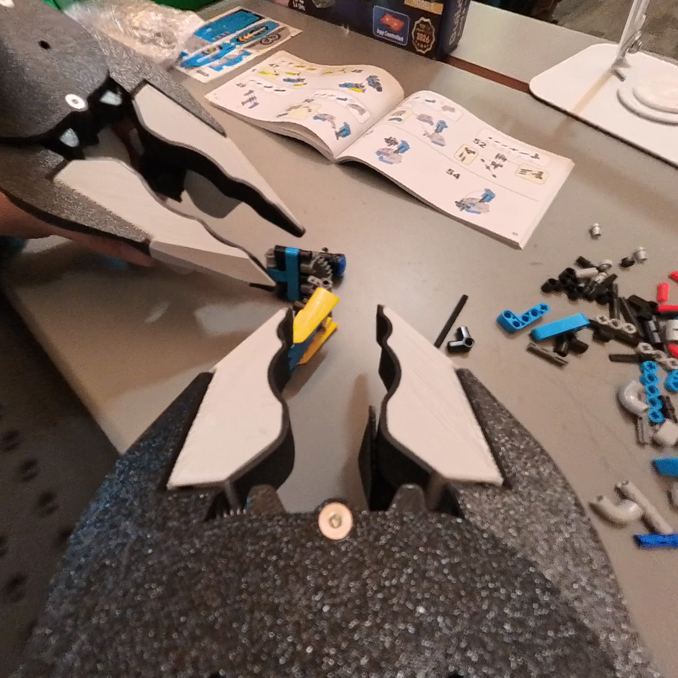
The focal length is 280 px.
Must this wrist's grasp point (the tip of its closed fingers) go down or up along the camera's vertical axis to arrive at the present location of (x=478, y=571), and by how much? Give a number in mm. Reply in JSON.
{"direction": "down", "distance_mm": 52}

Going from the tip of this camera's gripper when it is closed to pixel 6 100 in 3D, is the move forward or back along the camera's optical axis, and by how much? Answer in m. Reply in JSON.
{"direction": "back", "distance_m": 0.039}

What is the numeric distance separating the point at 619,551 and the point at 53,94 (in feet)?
1.095

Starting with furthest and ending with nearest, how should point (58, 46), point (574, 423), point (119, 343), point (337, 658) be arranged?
1. point (119, 343)
2. point (574, 423)
3. point (58, 46)
4. point (337, 658)

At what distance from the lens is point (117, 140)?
0.153m

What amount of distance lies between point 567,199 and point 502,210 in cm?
6.2

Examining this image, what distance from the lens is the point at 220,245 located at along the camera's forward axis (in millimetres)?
148

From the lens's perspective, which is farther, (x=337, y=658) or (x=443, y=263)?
(x=443, y=263)

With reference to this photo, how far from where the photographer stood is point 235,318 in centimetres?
20.2

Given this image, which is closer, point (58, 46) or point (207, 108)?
point (58, 46)

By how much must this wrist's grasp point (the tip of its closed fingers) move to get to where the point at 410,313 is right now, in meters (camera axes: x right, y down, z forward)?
(0.051, -0.003, 0.049)

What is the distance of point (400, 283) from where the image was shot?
21.2 centimetres

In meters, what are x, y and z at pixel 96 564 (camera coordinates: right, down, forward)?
(-0.042, 0.039, 0.049)

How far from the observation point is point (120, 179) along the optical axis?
13.1cm

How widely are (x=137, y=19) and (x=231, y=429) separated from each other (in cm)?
47.1

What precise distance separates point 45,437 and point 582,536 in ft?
0.740

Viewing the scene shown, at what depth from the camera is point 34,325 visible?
0.201 m

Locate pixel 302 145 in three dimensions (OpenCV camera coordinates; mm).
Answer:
(-36, -192, 283)

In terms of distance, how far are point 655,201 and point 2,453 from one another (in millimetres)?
486

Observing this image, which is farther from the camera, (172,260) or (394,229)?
(394,229)

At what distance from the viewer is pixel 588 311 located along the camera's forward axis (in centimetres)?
19.8

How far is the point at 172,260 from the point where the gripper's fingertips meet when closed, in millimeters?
88

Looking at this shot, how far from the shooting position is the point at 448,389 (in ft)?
0.280

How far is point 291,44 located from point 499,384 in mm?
484

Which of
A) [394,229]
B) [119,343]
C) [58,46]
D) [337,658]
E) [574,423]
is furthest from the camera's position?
[394,229]

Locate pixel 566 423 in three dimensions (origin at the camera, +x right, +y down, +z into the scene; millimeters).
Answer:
(134, 50, 167)

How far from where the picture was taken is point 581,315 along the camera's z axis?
181 mm
